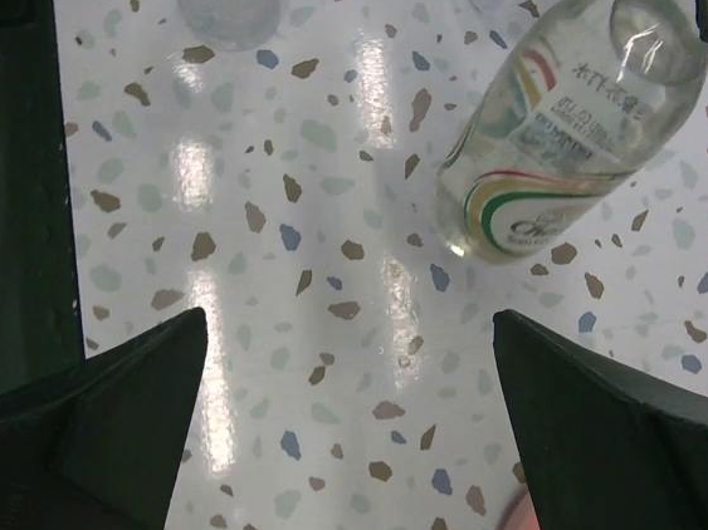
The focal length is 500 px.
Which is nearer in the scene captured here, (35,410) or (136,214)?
(35,410)

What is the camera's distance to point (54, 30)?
1.044ft

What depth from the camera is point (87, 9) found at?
32.1 centimetres

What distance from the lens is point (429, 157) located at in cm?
33.4

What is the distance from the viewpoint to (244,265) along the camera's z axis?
0.322 metres

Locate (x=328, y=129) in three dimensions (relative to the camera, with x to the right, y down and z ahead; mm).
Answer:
(-17, -90, 330)

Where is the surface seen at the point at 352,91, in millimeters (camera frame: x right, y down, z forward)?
(-1, -117, 332)

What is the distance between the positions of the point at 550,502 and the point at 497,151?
0.427 ft

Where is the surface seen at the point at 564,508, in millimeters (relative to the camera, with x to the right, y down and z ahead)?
(43, 49, 100)

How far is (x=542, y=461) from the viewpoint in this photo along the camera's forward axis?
0.111 meters

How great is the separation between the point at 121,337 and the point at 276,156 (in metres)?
0.153

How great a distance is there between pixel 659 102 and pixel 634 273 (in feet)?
0.725

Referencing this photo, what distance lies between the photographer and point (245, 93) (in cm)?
32.7

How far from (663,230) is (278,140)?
0.274 meters

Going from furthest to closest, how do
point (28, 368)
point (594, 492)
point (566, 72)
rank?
point (28, 368) → point (566, 72) → point (594, 492)

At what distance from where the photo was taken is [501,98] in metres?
0.187

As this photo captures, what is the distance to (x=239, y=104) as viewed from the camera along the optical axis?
1.070 feet

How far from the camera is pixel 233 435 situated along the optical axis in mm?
318

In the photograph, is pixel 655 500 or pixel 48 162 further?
pixel 48 162

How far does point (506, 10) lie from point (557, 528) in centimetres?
34.0

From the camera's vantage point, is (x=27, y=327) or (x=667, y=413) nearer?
(x=667, y=413)

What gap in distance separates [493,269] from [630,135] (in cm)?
18.0

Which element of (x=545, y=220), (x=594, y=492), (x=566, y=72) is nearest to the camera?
(x=594, y=492)
